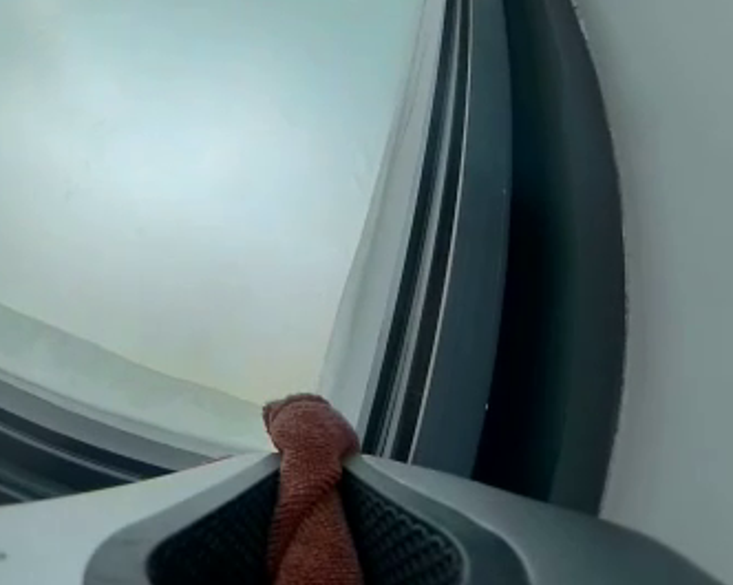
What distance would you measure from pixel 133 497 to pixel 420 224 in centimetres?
16.7

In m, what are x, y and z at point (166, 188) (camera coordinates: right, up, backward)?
(-0.119, 0.064, -0.175)

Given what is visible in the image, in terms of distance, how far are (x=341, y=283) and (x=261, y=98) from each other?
145 mm

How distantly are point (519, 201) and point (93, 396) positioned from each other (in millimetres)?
248

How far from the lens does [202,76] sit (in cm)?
19.4

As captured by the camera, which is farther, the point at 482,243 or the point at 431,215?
the point at 431,215

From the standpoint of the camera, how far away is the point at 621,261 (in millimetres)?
150

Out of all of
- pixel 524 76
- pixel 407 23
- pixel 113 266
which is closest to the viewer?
pixel 113 266

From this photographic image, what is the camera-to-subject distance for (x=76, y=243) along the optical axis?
147 millimetres

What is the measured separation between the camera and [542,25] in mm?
198

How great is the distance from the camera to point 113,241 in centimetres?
15.7

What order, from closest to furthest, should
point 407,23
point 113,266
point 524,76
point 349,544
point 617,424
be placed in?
point 349,544
point 617,424
point 113,266
point 524,76
point 407,23

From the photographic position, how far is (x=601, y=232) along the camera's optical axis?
0.151 meters

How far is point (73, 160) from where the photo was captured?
15.0cm

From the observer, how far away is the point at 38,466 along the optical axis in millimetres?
80

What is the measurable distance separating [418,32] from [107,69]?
25.8cm

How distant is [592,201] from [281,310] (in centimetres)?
18.0

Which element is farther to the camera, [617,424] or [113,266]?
[113,266]

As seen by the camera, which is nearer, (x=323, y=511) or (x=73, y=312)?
(x=323, y=511)

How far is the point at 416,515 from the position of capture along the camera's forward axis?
6.5 centimetres

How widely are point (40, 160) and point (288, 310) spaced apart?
7.33 inches

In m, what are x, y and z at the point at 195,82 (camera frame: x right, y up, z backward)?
(-0.115, 0.148, -0.191)

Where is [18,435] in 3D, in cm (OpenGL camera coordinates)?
(-13.2, -5.7, -8.2)
